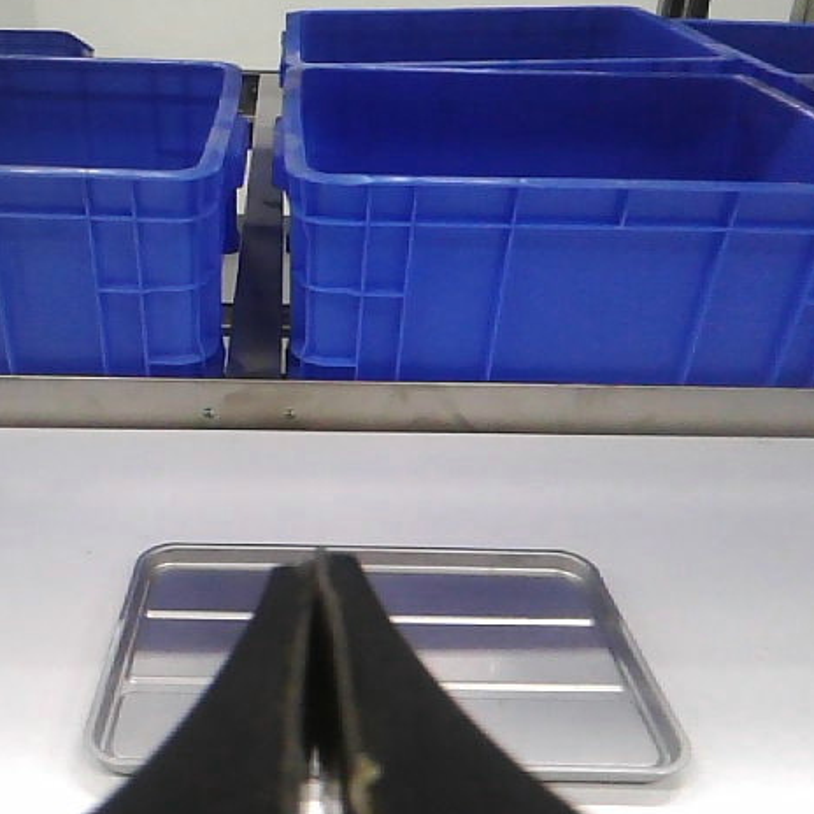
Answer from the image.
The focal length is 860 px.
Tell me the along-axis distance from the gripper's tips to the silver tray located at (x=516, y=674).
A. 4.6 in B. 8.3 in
B. 8.3 in

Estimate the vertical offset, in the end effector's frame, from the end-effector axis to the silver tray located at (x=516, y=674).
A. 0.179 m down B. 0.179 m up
A. 0.179 m down

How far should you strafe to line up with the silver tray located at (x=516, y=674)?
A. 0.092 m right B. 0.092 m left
A. 0.092 m right

